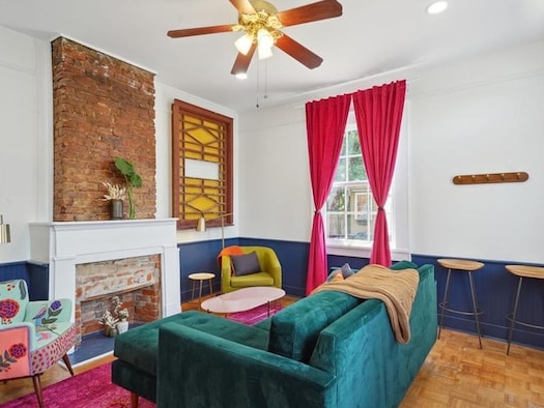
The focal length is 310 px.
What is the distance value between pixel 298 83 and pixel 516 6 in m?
2.27

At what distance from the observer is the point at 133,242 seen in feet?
11.1

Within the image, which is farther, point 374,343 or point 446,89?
point 446,89

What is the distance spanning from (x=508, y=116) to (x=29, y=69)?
477 cm

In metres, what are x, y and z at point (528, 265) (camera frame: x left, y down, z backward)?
(-2.53, 0.61, -3.08)

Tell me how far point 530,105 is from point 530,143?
38cm

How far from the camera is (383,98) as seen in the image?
382 centimetres

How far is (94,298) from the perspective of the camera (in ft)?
10.8

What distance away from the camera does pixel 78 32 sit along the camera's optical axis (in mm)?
2953

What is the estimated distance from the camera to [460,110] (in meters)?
3.46

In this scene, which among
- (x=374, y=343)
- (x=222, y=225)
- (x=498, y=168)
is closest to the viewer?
(x=374, y=343)

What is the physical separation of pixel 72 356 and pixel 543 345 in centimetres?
444

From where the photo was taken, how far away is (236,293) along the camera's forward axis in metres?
3.44

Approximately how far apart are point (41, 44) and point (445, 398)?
4.65 m

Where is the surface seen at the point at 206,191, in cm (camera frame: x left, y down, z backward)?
(101, -20, -485)

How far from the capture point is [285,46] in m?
2.36

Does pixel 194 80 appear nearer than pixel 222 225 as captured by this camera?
Yes

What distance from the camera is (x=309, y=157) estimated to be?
4.48 m

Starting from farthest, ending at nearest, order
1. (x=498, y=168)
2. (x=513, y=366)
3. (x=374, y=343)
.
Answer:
(x=498, y=168) → (x=513, y=366) → (x=374, y=343)

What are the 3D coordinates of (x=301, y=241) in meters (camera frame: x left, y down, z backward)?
(-0.43, 0.57, -4.70)

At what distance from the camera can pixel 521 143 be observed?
313 cm

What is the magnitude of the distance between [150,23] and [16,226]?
2240 millimetres

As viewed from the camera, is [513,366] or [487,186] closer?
[513,366]
